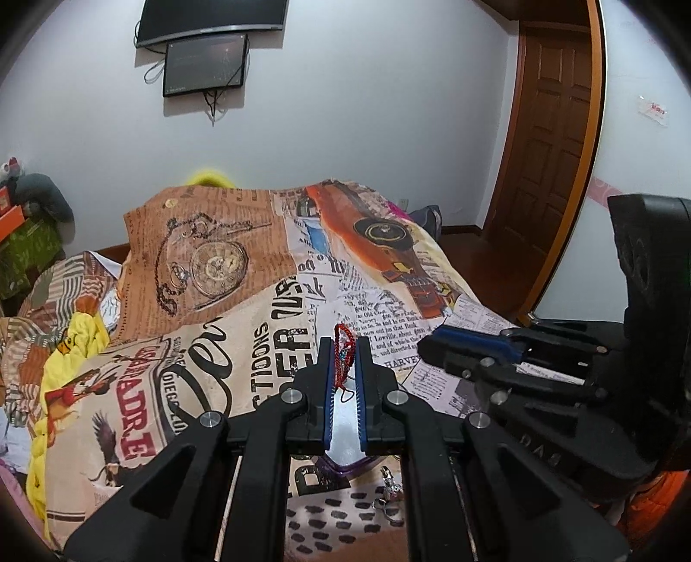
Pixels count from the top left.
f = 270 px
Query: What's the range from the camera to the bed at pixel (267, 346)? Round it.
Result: 11in
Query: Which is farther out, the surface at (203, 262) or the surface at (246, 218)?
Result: the surface at (246, 218)
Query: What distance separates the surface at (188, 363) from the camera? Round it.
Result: 10in
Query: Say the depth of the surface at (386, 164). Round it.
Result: 60in
